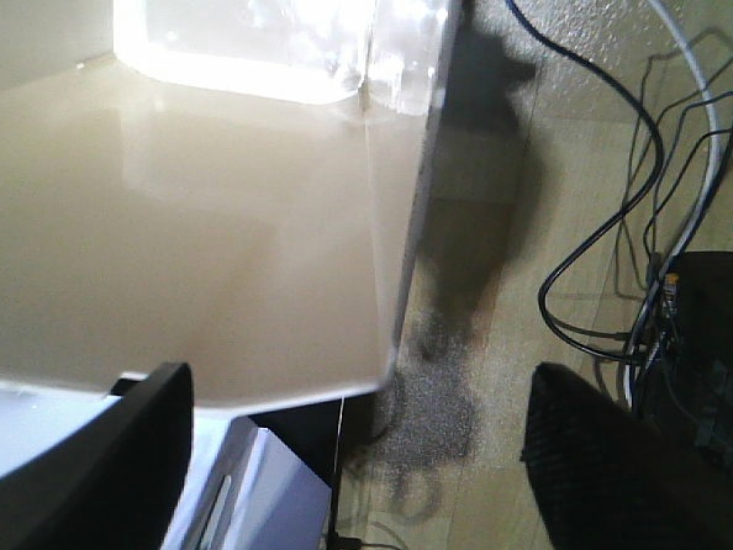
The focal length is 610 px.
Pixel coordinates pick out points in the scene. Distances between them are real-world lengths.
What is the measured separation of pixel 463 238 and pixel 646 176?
0.209 metres

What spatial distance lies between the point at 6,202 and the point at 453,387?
0.616 meters

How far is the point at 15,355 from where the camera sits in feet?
0.619

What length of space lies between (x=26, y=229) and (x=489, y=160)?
501 millimetres

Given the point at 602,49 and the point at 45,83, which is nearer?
the point at 45,83

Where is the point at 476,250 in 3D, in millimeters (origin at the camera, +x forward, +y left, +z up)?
(718, -131, 28)

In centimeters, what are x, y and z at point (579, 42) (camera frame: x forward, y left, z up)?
(61.7, -21.6, 23.6)

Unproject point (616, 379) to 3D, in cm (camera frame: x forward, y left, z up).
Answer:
(77.1, -31.2, -13.0)

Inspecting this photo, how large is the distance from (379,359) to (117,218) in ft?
0.580

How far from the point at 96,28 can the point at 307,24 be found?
0.178 m

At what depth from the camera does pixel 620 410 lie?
0.325 ft

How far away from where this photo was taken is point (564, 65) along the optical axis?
24.71 inches

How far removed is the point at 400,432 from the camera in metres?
0.840

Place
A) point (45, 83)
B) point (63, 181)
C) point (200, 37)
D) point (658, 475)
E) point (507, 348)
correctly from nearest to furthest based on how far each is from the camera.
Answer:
1. point (658, 475)
2. point (63, 181)
3. point (45, 83)
4. point (200, 37)
5. point (507, 348)

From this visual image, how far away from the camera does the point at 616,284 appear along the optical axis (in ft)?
2.337

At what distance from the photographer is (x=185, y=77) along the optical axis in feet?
1.861

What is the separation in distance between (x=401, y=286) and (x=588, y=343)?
0.627 m

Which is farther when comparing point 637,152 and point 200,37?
point 637,152

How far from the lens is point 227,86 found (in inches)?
22.41

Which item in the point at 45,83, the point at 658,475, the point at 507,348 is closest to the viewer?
the point at 658,475

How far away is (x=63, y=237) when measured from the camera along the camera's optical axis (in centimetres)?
27.4

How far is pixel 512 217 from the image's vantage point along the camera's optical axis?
2.294 feet

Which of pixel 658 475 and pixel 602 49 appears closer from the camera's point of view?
pixel 658 475
